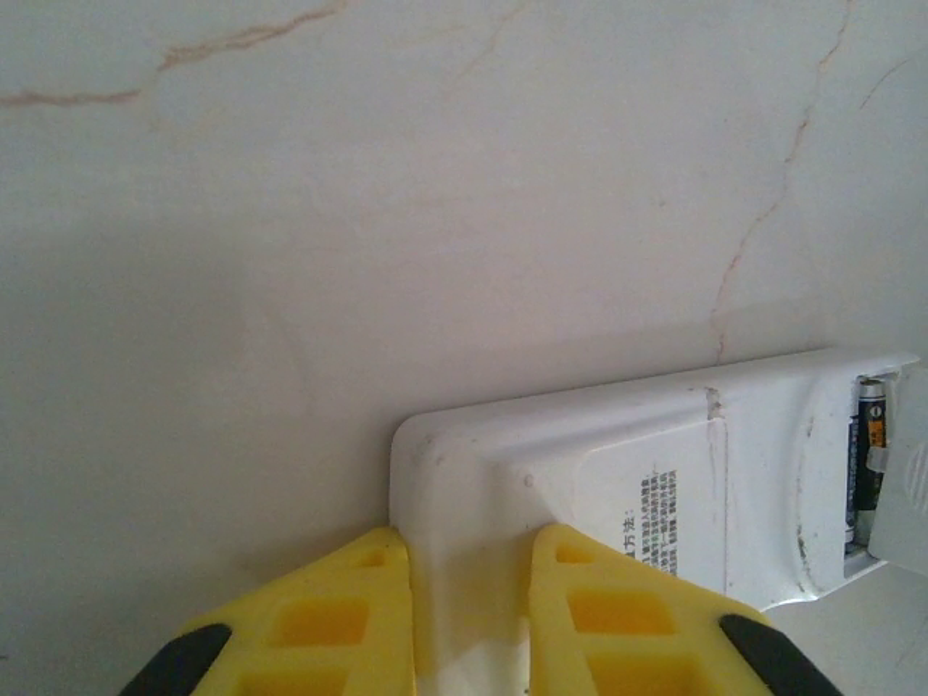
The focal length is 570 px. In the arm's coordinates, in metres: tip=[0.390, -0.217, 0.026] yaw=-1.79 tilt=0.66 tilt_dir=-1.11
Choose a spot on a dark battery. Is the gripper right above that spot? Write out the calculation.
Dark battery: pixel (872, 402)
Where the gripper would land: (474, 559)
Offset right in the image ≈ 0.108 m
Offset up in the image ≈ 0.017 m
Image right, in the arm's axes = (cos(yaw), sin(yaw)) = (cos(-1.79), sin(-1.79)) = (-0.217, -0.976)
Image up, in the arm's axes = (-sin(yaw), cos(yaw)) = (0.976, -0.217)
Move = offset right × image right + offset up × image up = 0.108 × (-0.217, -0.976) + 0.017 × (0.976, -0.217) = (-0.007, -0.109) m
New position = tip + move = (0.390, -0.217) + (-0.007, -0.109) = (0.383, -0.326) m
Length of the move = √((-0.007)² + (-0.109)²) = 0.109 m
Lined up (within 0.02 m)? 0.109 ≥ 0.02, so no
